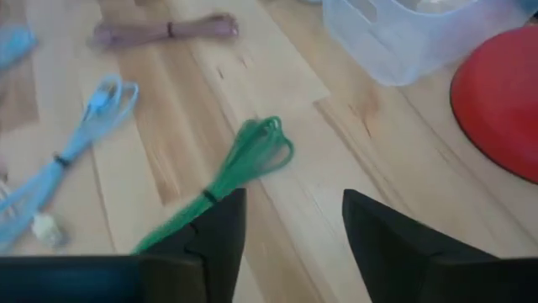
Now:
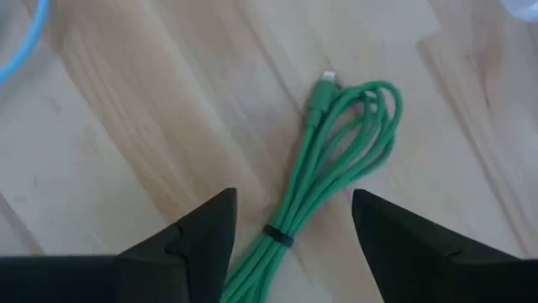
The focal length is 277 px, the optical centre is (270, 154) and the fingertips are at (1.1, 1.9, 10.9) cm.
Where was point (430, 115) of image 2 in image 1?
[322, 139]
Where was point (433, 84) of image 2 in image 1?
[324, 122]
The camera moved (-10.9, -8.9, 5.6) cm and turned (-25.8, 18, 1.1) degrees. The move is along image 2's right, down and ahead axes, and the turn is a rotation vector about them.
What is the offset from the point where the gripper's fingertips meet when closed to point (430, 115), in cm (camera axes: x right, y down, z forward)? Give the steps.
In image 1: (322, 139)
Lens distortion: small
Without the rotation = (322, 139) rotated by (25.8, -18, -1.1) degrees = (232, 1)
Shift in x = 232 − 430 = -198 px
Pixels from centre = 232 − 270 = -38 px
Depth = (focal length × move right − pixels from centre × move ahead) / shift = (277 × (-10.9) − (-38) × 5.6) / (-198) = (-3019.3 − (-212.8)) / (-198) = -2806.5 / (-198) = 14.2 cm
Right of the camera = (x − centre x) × depth / focal length = (430 − 270) × 14.2 / 277 = 8.2 cm
Down from the camera = (y − centre y) × depth / focal length = (115 − 154) × 14.2 / 277 = -2.0 cm
From the fingertips = (right, down, depth) − fingertips = (8.2, -2.0, 14.2) − (1.1, 1.9, 10.9) = (7.1, -3.9, 3.3) cm
Would the fingertips close on that exact spot? no
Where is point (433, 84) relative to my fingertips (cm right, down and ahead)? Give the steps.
In image 1: (324, 122)
Lens distortion: small
Without the rotation = (324, 122) rotated by (25.8, -18, -1.1) degrees = (234, -22)
Shift in x = 234 − 433 = -199 px
Pixels from centre = 234 − 270 = -36 px
Depth = (focal length × move right − pixels from centre × move ahead) / shift = (277 × (-10.9) − (-36) × 5.6) / (-199) = (-3019.3 − (-201.6)) / (-199) = -2817.7 / (-199) = 14.2 cm
Right of the camera = (x − centre x) × depth / focal length = (433 − 270) × 14.2 / 277 = 8.4 cm
Down from the camera = (y − centre y) × depth / focal length = (84 − 154) × 14.2 / 277 = -3.6 cm
From the fingertips = (right, down, depth) − fingertips = (8.4, -3.6, 14.2) − (1.1, 1.9, 10.9) = (7.3, -5.5, 3.3) cm
Would the fingertips close on that exact spot? no
